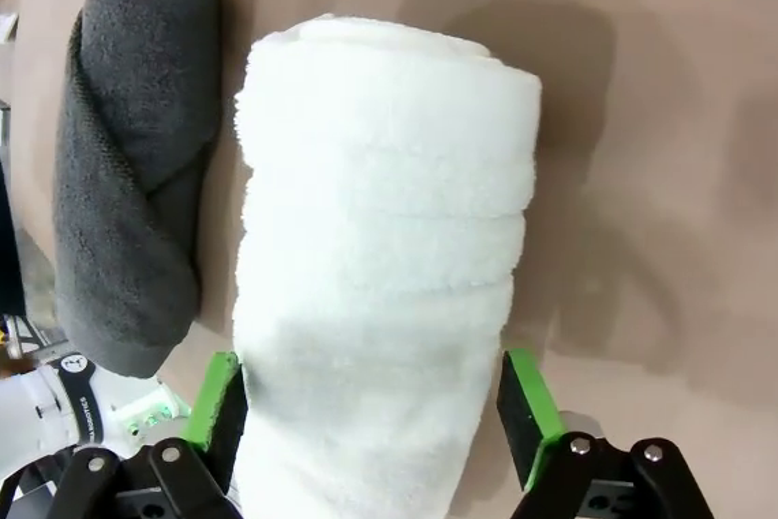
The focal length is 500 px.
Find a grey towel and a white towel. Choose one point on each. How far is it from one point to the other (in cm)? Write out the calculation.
Grey towel: pixel (141, 119), depth ≈ 20.6 cm
White towel: pixel (389, 135), depth ≈ 10.5 cm
Gap in the image plane ≈ 11.8 cm
Depth gap = 20.6 - 10.5 = 10.1 cm
Distance = √(gap in the image plane² + depth gap²) = √(11.8² + 10.1²) = 15.5 cm
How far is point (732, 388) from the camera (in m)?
0.128
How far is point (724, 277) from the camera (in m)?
0.128
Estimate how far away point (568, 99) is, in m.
0.148
